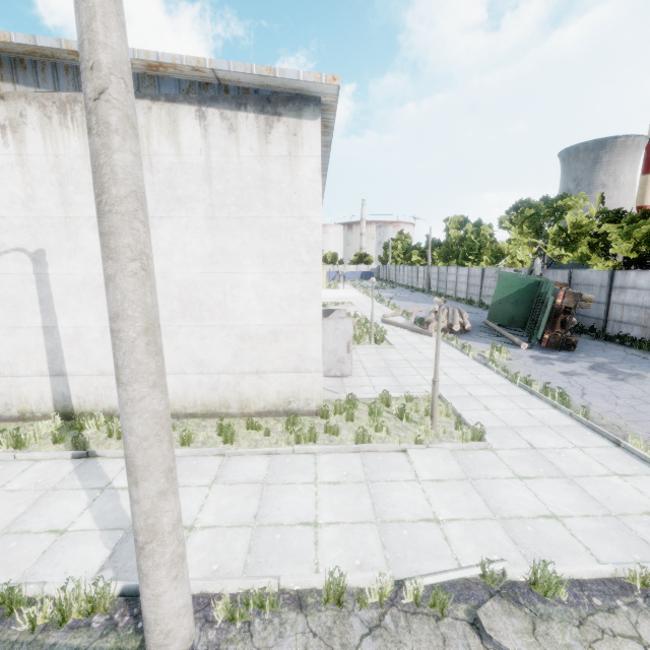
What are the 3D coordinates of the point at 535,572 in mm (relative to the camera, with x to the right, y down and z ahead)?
(2703, 3172, 4168)

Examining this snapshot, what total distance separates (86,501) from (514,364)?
47.8 ft

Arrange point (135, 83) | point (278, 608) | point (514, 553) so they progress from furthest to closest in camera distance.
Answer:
point (135, 83) → point (514, 553) → point (278, 608)

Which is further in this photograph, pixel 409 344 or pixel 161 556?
pixel 409 344

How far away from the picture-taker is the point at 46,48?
675 cm

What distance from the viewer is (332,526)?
5246 millimetres

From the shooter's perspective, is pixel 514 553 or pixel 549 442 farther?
pixel 549 442

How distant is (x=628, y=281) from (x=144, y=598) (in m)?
23.6

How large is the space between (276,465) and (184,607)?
3.38 m

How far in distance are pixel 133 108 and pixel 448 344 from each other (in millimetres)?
16532

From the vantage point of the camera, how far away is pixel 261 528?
5.21m

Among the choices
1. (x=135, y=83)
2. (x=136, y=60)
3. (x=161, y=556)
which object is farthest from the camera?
(x=135, y=83)

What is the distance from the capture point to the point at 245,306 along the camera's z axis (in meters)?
8.41

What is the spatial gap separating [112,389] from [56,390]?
1457 mm

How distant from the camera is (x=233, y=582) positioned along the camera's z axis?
4195 millimetres

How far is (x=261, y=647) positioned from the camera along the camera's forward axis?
142 inches

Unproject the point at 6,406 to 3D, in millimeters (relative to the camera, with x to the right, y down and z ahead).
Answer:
(-8511, 2185, 8688)

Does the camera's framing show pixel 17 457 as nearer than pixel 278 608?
No

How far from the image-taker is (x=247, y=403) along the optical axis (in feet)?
29.2

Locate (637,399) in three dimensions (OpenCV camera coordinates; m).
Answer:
(9.65, 2.31, 10.05)

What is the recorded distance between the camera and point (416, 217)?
4284cm

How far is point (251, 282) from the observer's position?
327 inches

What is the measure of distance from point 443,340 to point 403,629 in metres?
15.2
